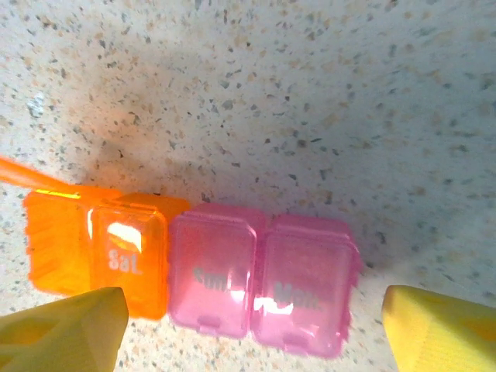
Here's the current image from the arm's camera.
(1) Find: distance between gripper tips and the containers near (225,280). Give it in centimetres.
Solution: I'd put it at 1.1 cm.
